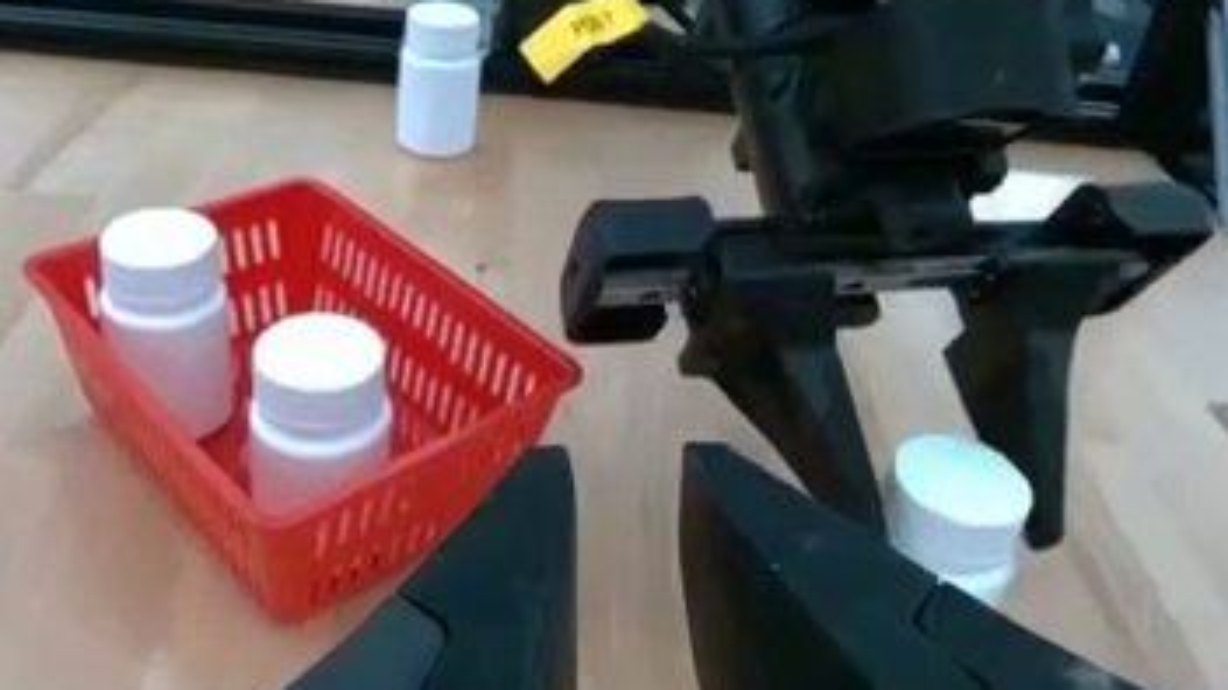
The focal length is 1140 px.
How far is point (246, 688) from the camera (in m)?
0.306
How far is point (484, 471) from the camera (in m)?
0.346
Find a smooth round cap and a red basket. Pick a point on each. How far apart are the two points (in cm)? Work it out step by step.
Smooth round cap: pixel (159, 239), depth ~ 35.7 cm
Red basket: pixel (460, 352), depth ~ 38.2 cm
Offset in the image plane ~ 10.1 cm
Depth offset = 38.2 - 35.7 = 2.5 cm
Total distance = sqrt(offset in the image plane**2 + depth offset**2) = sqrt(10.1**2 + 2.5**2) = 10.4 cm
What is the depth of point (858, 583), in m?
0.075
